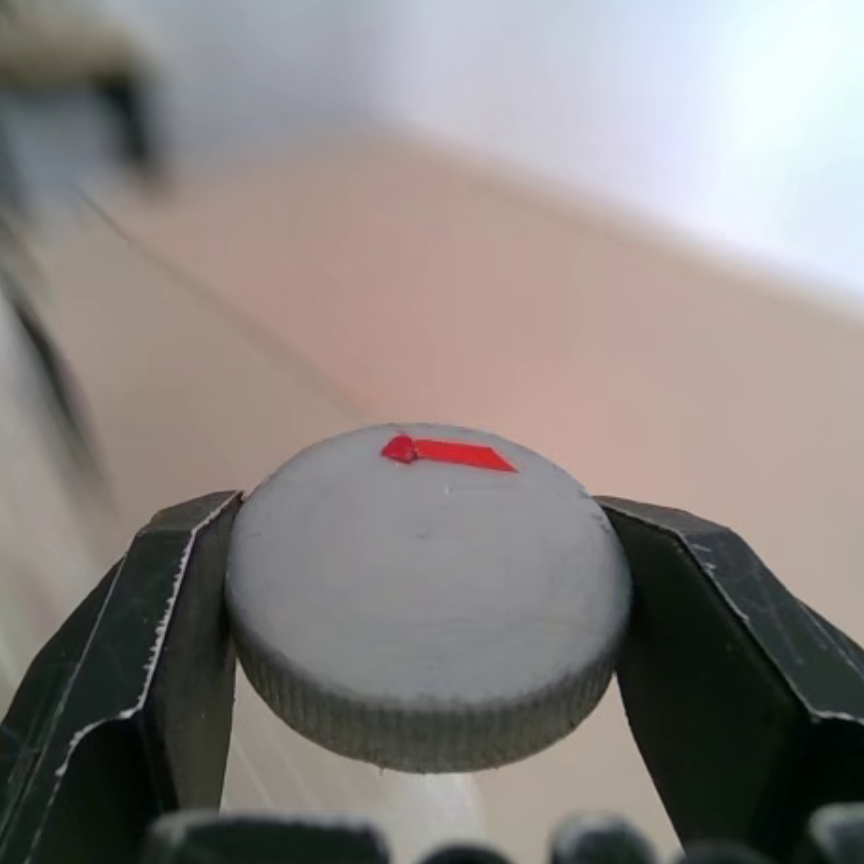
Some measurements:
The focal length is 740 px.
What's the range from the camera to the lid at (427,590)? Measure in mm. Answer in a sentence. It's 81 mm away.
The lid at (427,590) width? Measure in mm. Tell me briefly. About 44 mm across.
